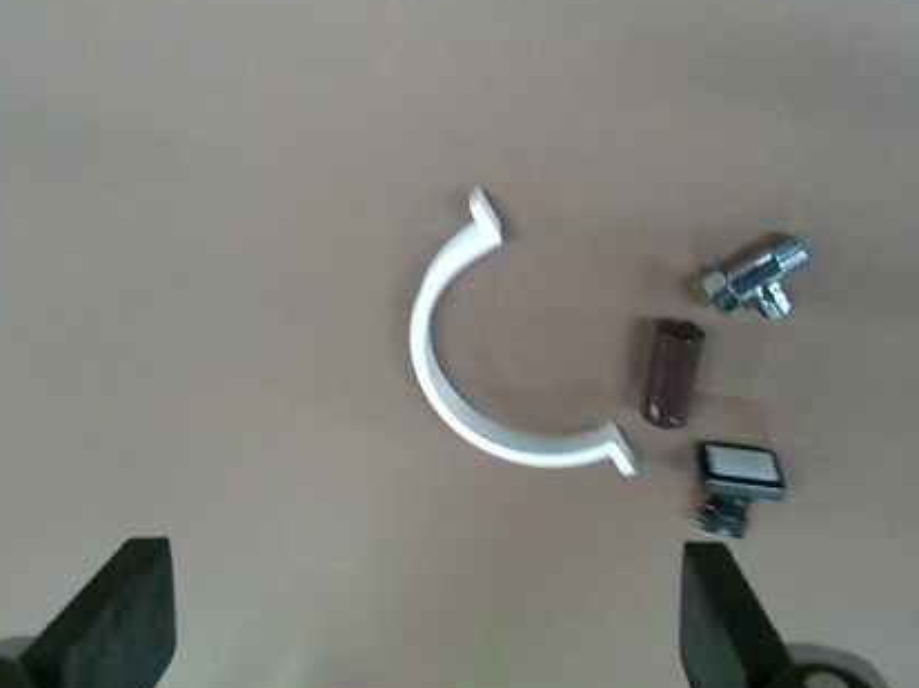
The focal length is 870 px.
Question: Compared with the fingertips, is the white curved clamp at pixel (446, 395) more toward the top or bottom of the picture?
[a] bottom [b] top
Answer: b

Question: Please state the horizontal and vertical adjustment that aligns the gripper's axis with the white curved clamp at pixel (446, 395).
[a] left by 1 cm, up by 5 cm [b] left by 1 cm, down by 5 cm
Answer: b

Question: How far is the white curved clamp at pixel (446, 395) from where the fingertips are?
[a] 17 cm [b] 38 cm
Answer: b

